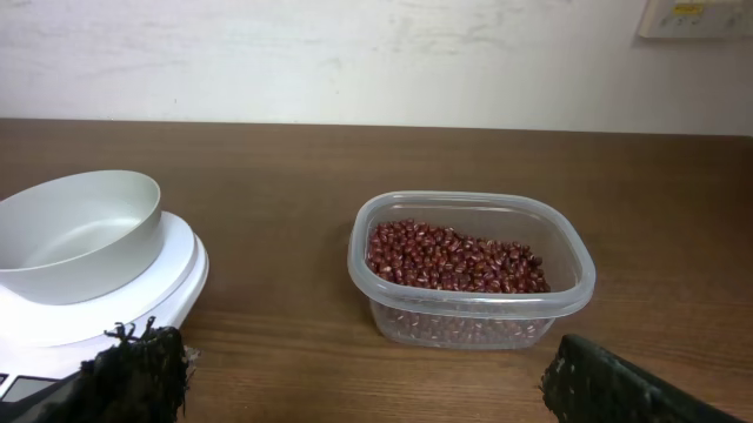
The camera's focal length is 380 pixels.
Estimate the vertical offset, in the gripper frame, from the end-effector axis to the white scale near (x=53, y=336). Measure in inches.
Down 4.2 in.
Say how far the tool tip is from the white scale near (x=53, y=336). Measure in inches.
10.4 in.
